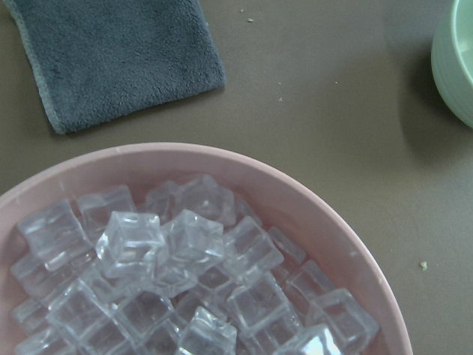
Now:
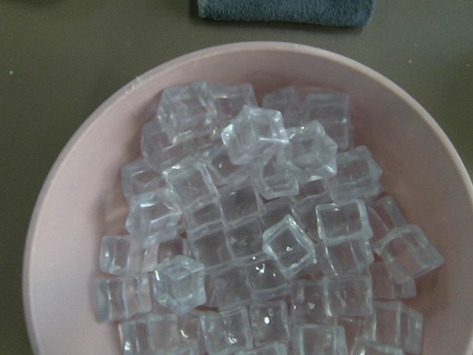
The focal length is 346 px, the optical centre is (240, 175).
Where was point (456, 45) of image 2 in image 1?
[317, 69]
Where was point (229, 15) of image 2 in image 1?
[88, 122]
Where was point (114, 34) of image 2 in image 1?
out of view
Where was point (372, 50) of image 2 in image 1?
[240, 103]
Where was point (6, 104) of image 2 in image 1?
out of view
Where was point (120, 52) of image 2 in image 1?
out of view
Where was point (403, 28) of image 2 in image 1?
[262, 72]
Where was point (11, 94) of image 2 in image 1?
out of view
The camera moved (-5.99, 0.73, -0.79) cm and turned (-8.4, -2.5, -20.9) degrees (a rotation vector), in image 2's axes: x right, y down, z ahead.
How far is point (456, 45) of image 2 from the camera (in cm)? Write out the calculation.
In image 1: (317, 69)
Lens distortion: small
With the camera's turn undone = (317, 69) rotated by (8.4, 2.5, 20.9) degrees = (382, 50)
Disparity in x = 382 - 456 = -74 px
Pixels from centre = 382 - 240 = 142 px
Depth = (focal length · move right - pixels from centre · move ahead) / disparity = (346 · (-5.99) - 142 · (-0.79)) / (-74) = (-2072.54 - (-112.18)) / (-74) = -1960.36 / (-74) = 26.5 cm
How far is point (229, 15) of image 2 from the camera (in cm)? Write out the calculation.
In image 1: (88, 122)
Lens distortion: small
With the camera's turn undone = (88, 122) rotated by (8.4, 2.5, 20.9) degrees = (138, 21)
Disparity in x = 138 - 229 = -91 px
Pixels from centre = 138 - 240 = -102 px
Depth = (focal length · move right - pixels from centre · move ahead) / disparity = (346 · (-5.99) - (-102) · (-0.79)) / (-91) = (-2072.54 - 80.58) / (-91) = -2153.12 / (-91) = 23.7 cm
